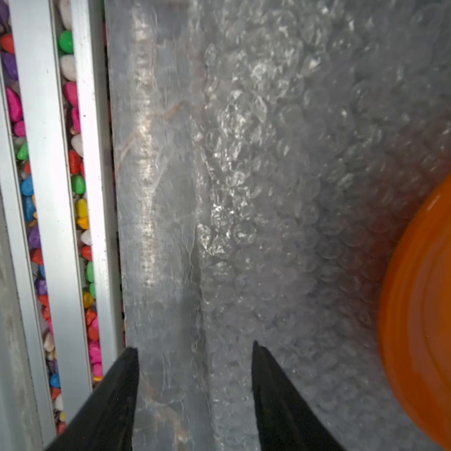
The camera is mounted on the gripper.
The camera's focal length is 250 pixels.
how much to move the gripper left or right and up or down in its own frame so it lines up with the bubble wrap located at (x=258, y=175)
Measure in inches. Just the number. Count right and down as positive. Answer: 1.2, -2.2
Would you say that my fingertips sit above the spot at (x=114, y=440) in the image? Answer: yes
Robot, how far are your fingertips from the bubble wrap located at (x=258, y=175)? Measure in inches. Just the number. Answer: 3.1
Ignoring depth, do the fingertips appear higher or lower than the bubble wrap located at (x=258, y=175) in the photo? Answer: lower
